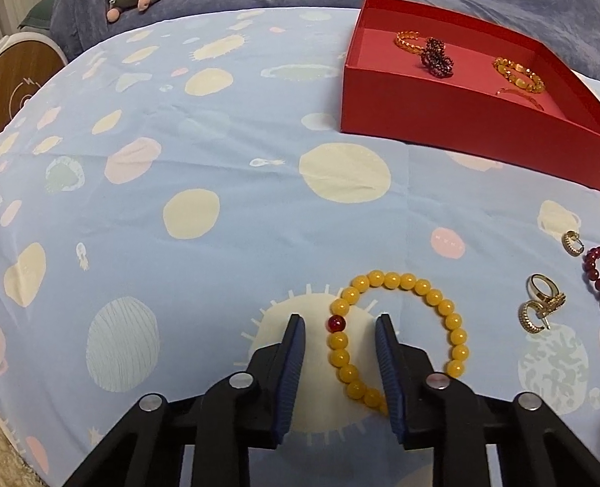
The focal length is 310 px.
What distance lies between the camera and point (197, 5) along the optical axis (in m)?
0.683

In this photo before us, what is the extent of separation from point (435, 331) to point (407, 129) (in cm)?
12.6

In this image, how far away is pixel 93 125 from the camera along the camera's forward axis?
22.8cm

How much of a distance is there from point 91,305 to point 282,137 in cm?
15.4

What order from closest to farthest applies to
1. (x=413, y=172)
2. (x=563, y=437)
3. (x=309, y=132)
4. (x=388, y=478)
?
(x=563, y=437)
(x=388, y=478)
(x=413, y=172)
(x=309, y=132)

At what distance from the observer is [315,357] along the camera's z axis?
119 mm

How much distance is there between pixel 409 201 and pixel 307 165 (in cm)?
6.3

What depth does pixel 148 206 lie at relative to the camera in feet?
0.549

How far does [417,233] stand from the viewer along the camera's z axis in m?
0.149

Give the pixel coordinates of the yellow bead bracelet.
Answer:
(400, 333)

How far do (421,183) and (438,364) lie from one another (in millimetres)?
103

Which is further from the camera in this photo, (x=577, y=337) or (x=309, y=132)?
(x=309, y=132)

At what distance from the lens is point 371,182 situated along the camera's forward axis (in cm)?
16.8

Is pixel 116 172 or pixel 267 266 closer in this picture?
pixel 267 266

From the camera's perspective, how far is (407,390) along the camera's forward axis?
7.3 centimetres

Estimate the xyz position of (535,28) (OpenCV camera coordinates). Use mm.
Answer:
(728, -707, 583)

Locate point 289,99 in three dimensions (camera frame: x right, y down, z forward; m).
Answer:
(-0.010, -0.110, 0.218)

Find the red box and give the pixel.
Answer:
(483, 117)

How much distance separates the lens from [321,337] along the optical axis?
0.124 m
